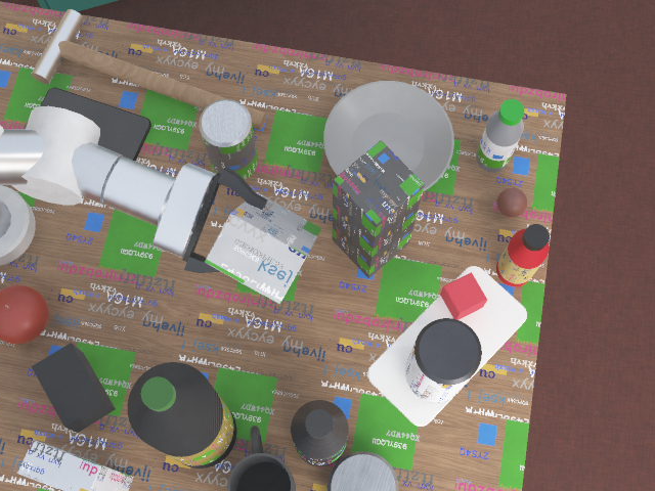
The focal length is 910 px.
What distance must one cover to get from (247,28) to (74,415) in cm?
146.0

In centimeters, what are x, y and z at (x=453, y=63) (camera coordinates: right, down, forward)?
(31.9, -45.8, 230.1)

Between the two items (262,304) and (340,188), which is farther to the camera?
(262,304)

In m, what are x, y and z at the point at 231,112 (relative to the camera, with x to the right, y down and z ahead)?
(-0.120, -0.167, 1.146)

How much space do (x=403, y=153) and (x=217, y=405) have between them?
0.479 metres

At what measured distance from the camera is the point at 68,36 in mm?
1294

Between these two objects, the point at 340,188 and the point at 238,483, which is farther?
the point at 238,483

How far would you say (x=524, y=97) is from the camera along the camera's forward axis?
4.223ft

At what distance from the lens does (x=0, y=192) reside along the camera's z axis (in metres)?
1.206

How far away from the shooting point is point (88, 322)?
1.187 metres

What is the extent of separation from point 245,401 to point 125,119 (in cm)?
42.7

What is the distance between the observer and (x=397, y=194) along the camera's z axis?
3.324ft

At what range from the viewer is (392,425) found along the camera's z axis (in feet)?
3.756

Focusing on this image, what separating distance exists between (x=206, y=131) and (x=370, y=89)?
259 millimetres

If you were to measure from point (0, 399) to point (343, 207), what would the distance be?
1.644 ft

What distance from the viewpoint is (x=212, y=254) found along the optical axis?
0.965 m

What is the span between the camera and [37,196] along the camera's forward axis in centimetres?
106.4

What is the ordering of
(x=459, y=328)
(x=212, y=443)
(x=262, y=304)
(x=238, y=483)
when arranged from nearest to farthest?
(x=459, y=328) < (x=212, y=443) < (x=238, y=483) < (x=262, y=304)

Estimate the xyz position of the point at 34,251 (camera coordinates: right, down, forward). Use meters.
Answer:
(-0.389, 0.007, 1.217)

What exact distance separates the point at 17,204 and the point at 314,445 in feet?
1.692

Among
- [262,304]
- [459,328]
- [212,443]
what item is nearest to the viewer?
[459,328]

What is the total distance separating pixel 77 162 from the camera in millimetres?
1021
